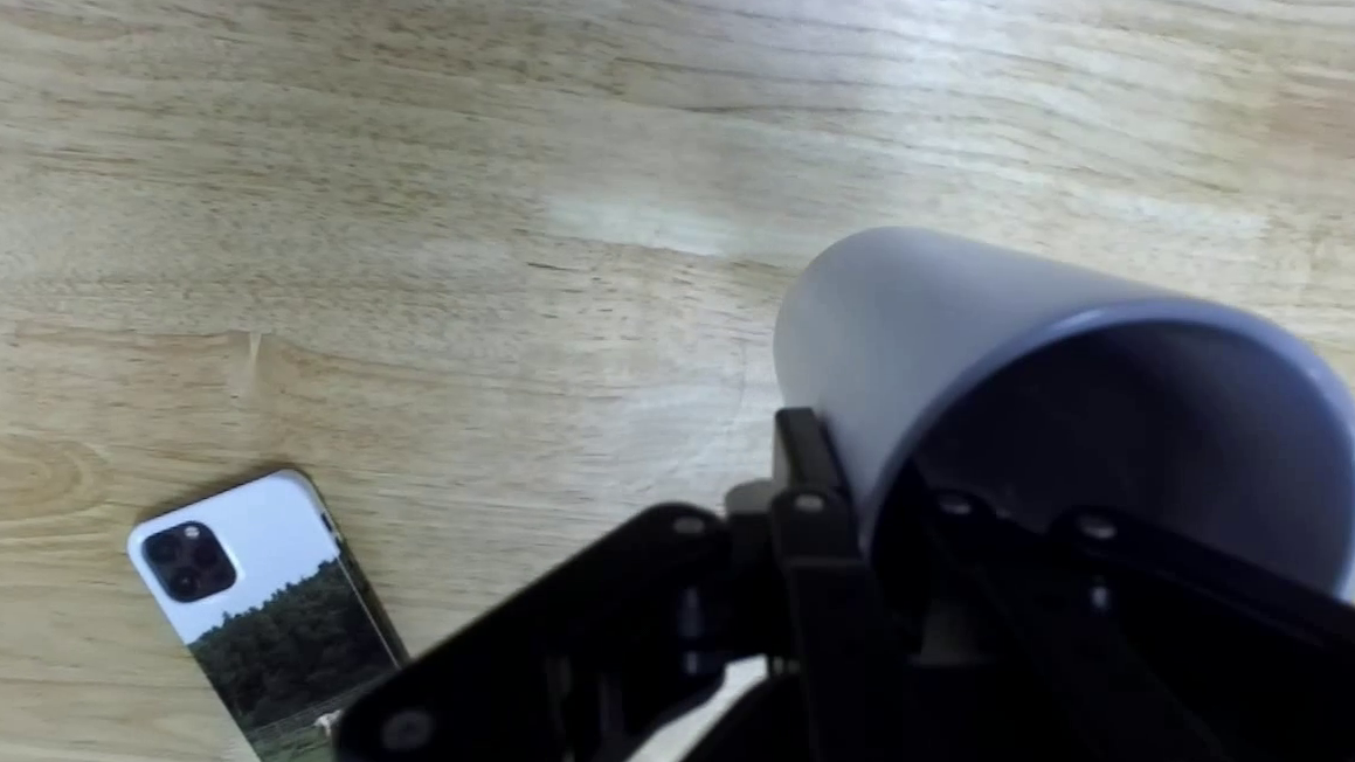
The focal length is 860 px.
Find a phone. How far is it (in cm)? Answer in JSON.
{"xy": [249, 570], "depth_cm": 33.8}
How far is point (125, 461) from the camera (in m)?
0.331
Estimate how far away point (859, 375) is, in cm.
15.7
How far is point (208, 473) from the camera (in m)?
0.335
